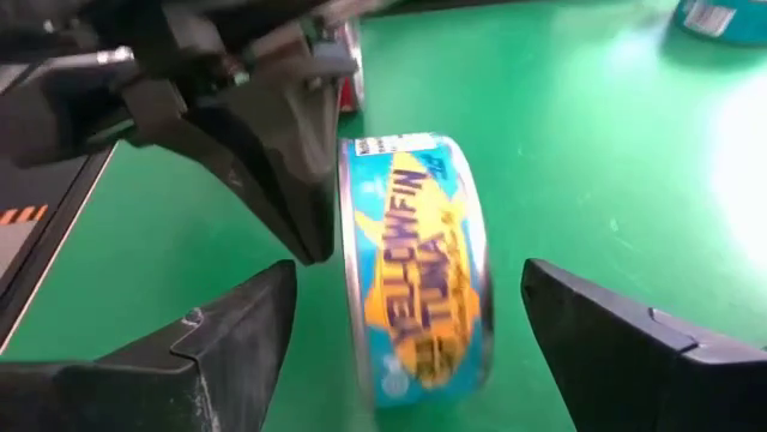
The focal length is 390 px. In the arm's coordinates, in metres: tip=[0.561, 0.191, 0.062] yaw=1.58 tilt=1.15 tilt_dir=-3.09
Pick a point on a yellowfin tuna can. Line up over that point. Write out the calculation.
Yellowfin tuna can: pixel (414, 270)
Going straight down, the gripper lands at: (417, 280)
Gap right in the image ≈ -0.001 m
Gap up in the image ≈ -0.005 m (measured in the arm's xy plane; from this camera angle, the point appears above the landing spot)
Image right, in the arm's axes = (cos(yaw), sin(yaw)) = (cos(1.58), sin(1.58)) = (-0.009, 1.000)
Image up, in the arm's axes = (-sin(yaw), cos(yaw)) = (-1.000, -0.009)
Move = gap right × image right + gap up × image up = -0.001 × (-0.009, 1.000) + (-0.005) × (-1.000, -0.009) = (0.005, -0.001) m
New position = tip + move = (0.561, 0.191) + (0.005, -0.001) = (0.566, 0.190) m
Distance to move = √(0.005² + (-0.001)²) = 0.005 m
Lined up before moving (within 0.02 m)? 0.005 < 0.02, so yes
